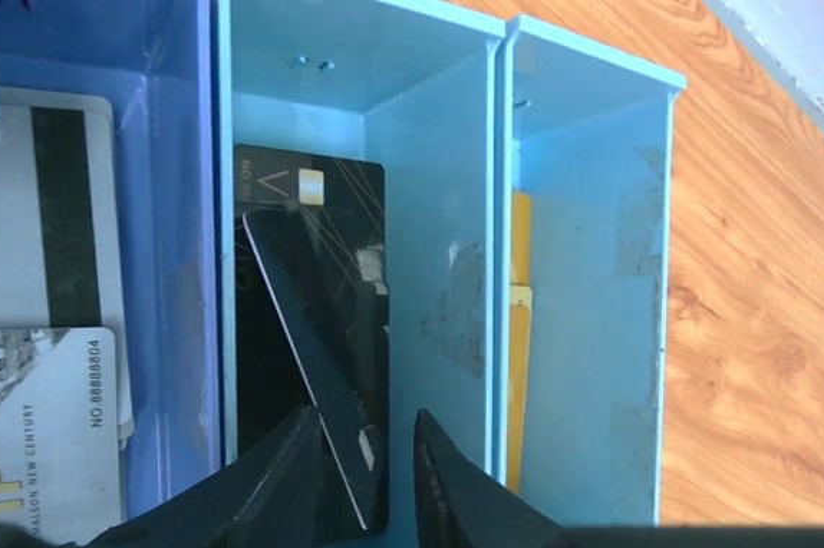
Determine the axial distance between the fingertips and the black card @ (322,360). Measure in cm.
4.4
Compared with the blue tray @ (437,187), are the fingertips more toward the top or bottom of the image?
bottom
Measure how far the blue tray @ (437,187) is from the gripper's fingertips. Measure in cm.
8.1
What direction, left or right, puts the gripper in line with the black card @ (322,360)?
left
